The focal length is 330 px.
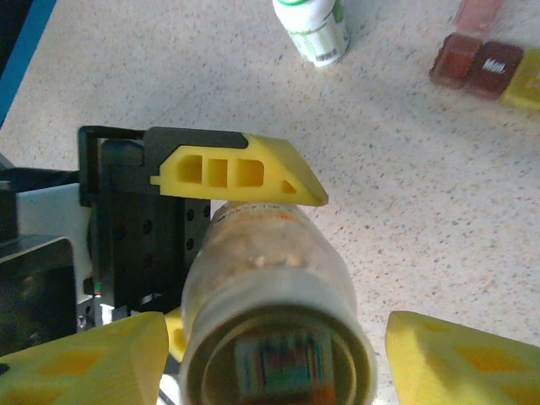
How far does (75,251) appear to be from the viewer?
139 millimetres

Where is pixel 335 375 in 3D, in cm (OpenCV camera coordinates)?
(1.3, 3.4, 6.5)

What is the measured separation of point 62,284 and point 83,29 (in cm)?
49.5

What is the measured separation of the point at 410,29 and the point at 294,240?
0.299 meters

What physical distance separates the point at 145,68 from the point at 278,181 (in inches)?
14.72

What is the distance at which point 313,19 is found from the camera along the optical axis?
0.254 metres

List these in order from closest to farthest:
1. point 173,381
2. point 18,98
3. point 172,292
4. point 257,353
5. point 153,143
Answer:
point 257,353, point 153,143, point 172,292, point 173,381, point 18,98

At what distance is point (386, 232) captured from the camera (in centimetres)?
29.2

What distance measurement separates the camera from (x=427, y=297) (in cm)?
27.5

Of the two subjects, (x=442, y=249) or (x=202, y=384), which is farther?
(x=442, y=249)

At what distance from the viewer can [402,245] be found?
0.286 metres

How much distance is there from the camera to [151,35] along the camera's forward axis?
0.417 m

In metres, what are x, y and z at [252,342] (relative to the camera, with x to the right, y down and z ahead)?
(-0.003, 0.025, 0.061)

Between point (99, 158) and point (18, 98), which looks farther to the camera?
point (18, 98)

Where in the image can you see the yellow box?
(528,84)

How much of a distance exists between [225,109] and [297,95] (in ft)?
0.272

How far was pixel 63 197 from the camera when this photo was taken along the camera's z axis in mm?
134

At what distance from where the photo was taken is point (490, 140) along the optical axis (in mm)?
268
